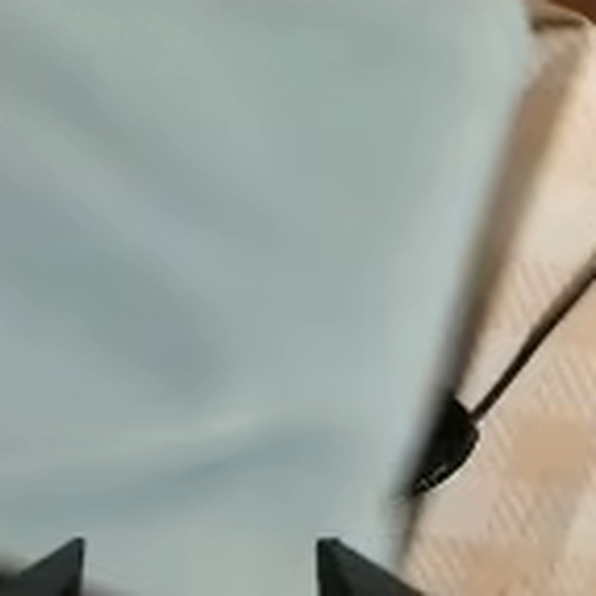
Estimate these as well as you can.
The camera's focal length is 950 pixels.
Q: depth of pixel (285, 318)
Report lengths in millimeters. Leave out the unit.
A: 423
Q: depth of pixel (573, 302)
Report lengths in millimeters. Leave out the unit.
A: 465
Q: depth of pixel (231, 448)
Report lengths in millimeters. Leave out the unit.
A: 430
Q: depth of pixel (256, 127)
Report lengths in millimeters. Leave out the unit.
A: 400
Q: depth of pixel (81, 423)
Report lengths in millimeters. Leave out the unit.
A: 408
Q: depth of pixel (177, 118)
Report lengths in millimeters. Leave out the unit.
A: 390
